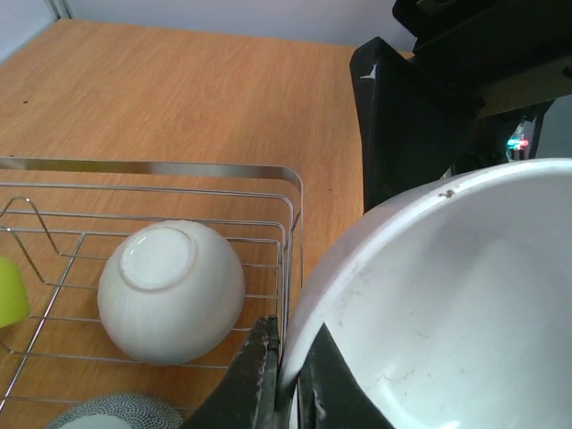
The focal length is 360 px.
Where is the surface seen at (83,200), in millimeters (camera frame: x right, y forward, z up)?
(-233, 410, 16)

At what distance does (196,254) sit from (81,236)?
0.184m

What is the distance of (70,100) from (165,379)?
44.5 centimetres

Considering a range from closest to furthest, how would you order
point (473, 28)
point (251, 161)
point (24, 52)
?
1. point (473, 28)
2. point (251, 161)
3. point (24, 52)

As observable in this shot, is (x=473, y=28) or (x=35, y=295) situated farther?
(x=35, y=295)

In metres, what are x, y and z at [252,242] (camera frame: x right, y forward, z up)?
(-0.035, 0.377, -0.030)

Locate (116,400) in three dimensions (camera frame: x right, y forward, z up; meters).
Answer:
(-0.108, 0.228, -0.118)

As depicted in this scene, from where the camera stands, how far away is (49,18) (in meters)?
0.704

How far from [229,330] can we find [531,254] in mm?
229

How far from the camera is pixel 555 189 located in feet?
0.285

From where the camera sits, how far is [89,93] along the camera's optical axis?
0.541m

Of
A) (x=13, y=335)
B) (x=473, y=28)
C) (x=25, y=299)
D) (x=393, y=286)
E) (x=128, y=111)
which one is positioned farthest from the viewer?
(x=128, y=111)

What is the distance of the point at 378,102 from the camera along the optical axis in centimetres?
14.3

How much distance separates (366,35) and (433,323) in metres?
0.652

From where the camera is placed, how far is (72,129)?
1.601ft

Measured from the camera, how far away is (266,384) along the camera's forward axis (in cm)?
6.2

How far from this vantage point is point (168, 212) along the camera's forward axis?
0.400 metres

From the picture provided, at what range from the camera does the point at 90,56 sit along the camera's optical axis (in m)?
0.609

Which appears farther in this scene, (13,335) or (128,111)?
(128,111)

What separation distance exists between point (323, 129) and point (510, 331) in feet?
1.342

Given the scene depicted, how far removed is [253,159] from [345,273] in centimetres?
40.0

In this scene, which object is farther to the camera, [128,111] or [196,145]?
[128,111]

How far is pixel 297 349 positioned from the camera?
0.070 m
